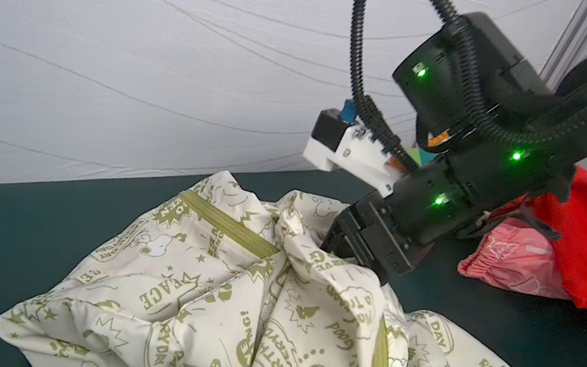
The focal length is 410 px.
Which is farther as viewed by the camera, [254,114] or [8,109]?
[254,114]

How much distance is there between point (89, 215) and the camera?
471 mm

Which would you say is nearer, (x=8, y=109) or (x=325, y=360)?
(x=325, y=360)

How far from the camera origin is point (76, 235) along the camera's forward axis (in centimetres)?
44.2

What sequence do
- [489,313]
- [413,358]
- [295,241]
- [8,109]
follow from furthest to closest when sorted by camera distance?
[489,313] → [8,109] → [413,358] → [295,241]

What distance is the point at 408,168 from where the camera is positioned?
336mm

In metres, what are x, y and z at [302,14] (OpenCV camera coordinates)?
(0.007, -0.196, 0.542)

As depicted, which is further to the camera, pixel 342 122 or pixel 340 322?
pixel 342 122

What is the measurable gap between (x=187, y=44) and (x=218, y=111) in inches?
3.73

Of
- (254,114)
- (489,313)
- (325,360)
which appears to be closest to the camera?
(325,360)

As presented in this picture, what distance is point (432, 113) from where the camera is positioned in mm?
301

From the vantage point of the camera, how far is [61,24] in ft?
1.371

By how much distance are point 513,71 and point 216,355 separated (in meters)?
0.243

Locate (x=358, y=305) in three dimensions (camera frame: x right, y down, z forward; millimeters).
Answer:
(38, 70, 251)

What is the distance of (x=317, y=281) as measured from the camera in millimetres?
263

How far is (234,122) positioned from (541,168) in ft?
1.294

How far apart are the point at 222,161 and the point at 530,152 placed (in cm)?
41.7

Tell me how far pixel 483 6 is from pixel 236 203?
1.807 ft

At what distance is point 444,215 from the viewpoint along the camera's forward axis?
305 mm

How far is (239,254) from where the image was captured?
0.294 m

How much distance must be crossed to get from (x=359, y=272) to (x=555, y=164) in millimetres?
129

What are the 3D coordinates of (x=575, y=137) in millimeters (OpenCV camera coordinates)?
(156, -22, 254)

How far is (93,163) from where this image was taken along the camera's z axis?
0.515m
